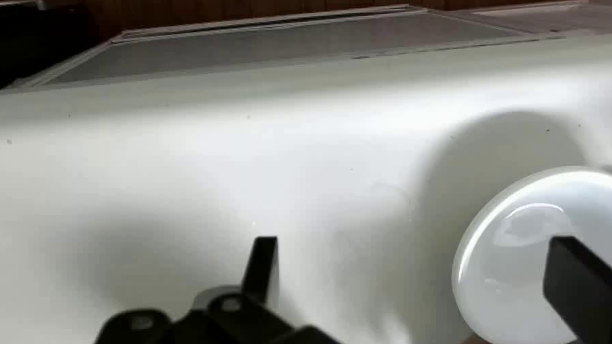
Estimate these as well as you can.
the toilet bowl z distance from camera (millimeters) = not in view
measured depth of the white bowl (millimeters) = 356
